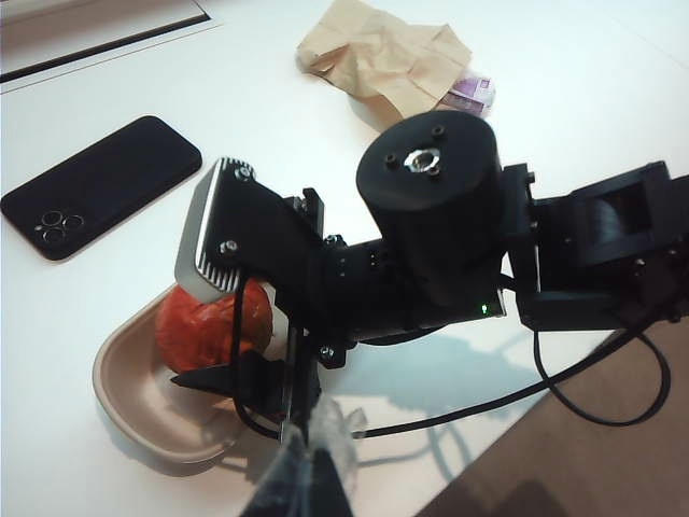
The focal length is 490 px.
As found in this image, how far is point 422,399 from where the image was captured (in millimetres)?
387

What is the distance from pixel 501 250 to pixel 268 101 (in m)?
0.40

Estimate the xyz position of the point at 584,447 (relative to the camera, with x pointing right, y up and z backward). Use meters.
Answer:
(0.530, -0.431, -1.130)

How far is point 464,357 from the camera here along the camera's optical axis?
41.0cm

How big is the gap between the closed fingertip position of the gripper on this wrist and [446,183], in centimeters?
12.7

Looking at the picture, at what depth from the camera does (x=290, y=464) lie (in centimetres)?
8.6

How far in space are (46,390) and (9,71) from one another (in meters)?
0.36

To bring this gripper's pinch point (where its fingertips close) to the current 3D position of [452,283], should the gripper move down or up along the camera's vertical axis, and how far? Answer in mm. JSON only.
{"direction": "up", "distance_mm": 27}

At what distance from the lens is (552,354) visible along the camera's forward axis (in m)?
0.42

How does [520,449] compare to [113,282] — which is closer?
[113,282]

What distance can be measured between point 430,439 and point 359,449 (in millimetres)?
55

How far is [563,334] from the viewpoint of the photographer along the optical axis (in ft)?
1.42

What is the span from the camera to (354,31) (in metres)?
0.61

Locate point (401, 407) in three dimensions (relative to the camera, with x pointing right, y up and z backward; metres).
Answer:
(0.037, -0.115, -0.381)

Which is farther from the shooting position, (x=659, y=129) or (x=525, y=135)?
(x=659, y=129)

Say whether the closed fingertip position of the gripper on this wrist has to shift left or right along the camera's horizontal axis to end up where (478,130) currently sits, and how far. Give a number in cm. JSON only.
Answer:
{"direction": "right", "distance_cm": 6.0}

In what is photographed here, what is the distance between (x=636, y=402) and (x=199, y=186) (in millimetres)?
1299

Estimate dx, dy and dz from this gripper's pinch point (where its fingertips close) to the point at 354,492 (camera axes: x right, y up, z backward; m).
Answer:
(0.010, -0.124, -0.246)

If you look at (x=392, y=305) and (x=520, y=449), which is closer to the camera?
(x=392, y=305)

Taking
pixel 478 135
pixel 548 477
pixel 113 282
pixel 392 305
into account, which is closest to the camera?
pixel 478 135

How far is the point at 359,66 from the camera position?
0.56m

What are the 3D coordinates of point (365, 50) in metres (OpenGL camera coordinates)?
(0.014, 0.245, -0.573)

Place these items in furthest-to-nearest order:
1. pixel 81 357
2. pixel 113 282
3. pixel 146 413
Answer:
pixel 113 282 → pixel 81 357 → pixel 146 413

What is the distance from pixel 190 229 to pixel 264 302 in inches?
5.52

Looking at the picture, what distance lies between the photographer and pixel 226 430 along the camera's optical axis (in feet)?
1.15

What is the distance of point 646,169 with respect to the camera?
222mm

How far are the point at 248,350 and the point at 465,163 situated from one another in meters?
0.15
